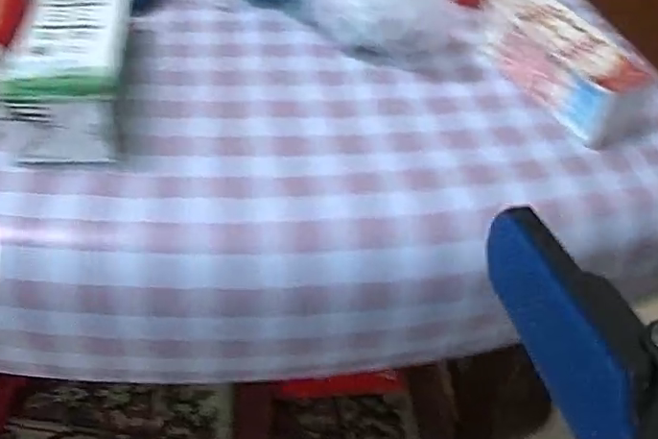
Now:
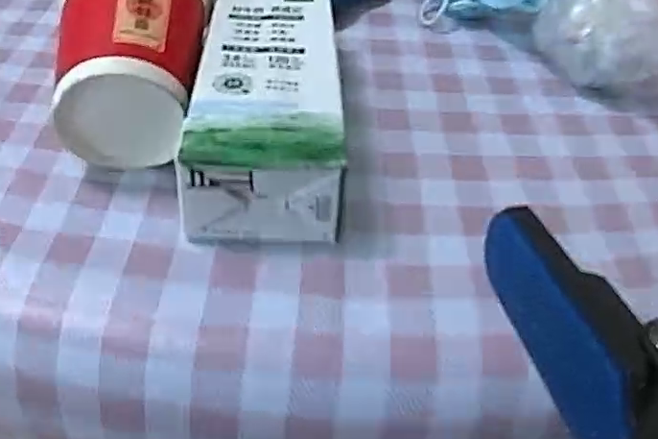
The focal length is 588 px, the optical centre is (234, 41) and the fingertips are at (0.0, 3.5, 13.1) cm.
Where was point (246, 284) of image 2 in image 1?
[51, 191]
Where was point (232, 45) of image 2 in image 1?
[44, 25]
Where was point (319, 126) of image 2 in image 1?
[90, 74]
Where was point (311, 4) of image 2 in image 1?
out of view
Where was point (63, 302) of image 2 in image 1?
out of view
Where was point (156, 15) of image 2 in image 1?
out of view
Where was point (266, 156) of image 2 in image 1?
[50, 95]
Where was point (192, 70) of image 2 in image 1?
[12, 42]
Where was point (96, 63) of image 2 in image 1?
out of view
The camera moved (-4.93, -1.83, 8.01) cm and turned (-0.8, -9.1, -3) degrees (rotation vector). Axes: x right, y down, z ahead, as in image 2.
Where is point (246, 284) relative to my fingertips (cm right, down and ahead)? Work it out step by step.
In image 1: (51, 191)
Lens distortion: large, but it has little effect on this depth
Corrected for the turn = (51, 191) rotated by (0.8, 9.1, 3) degrees = (143, 170)
Disparity in y = 170 - 284 = -114 px
Pixels from centre = 170 - 41 = 129 px
Depth = (focal length · move down - pixels from centre · move ahead) / disparity = (588 · (-1.83) - 129 · 8.01) / (-114) = (-1076.04 - 1033.29) / (-114) = -2109.33 / (-114) = 18.5 cm
Right of the camera ≈ 0.4 cm
Down from the camera ≈ 8.1 cm
Offset = (right, down, depth) - fingertips = (0.4, 8.1, 18.5) - (0.0, 3.5, 13.1) = (0.4, 4.6, 5.4) cm
Between the fingers? no
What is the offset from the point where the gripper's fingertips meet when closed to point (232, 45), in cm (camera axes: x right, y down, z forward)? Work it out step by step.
In image 1: (44, 25)
Lens distortion: too large to triangulate
Depth by eye ≈ 23.4 cm
Right of the camera = (x - centre x) · depth / focal length = (232 - 234) · 23.4 / 588 = -0.1 cm
Down from the camera = (y - centre y) · depth / focal length = (45 - 41) · 23.4 / 588 = 0.2 cm
Offset = (right, down, depth) - fingertips = (-0.1, 0.2, 23.4) - (0.0, 3.5, 13.1) = (-0.1, -3.3, 10.3) cm
Between the fingers? no
